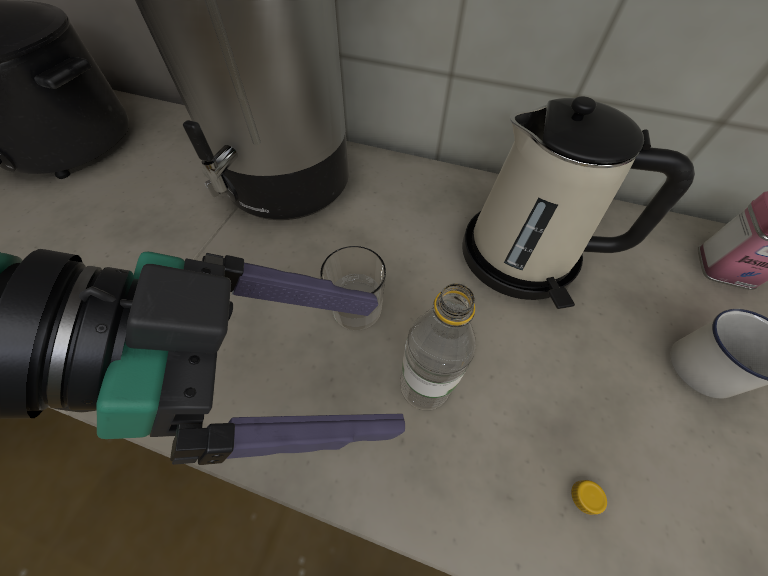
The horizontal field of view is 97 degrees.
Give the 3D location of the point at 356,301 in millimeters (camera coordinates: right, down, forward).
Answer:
(-20, 10, 249)

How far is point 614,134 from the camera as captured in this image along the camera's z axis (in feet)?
1.162

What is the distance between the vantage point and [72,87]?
574 millimetres

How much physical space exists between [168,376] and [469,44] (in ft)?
1.956

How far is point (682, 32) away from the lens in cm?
43.5

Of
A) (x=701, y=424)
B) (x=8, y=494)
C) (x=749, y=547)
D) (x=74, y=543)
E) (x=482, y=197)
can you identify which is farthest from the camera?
(x=8, y=494)

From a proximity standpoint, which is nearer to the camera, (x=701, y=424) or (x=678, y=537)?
(x=678, y=537)

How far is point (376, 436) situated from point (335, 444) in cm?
2.6

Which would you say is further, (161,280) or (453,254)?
(453,254)

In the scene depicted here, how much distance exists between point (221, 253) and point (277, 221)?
4.11 inches

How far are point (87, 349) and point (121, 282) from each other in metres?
0.030

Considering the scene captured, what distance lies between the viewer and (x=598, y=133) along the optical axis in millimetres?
354

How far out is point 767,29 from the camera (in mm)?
410

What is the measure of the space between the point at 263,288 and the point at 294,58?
0.323 metres

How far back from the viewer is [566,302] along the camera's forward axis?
0.455m

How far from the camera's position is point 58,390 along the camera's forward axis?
131mm

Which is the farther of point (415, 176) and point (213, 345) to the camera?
point (415, 176)

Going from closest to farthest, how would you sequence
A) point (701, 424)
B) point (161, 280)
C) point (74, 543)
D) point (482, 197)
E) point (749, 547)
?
point (161, 280)
point (749, 547)
point (701, 424)
point (482, 197)
point (74, 543)

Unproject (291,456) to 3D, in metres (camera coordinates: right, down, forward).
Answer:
(-0.104, 0.190, 0.385)

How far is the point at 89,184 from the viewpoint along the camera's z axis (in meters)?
0.627

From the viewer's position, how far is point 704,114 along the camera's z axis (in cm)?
49.6

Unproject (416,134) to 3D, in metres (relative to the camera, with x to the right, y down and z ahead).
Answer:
(0.063, -0.299, 0.666)

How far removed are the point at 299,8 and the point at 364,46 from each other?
0.235 meters
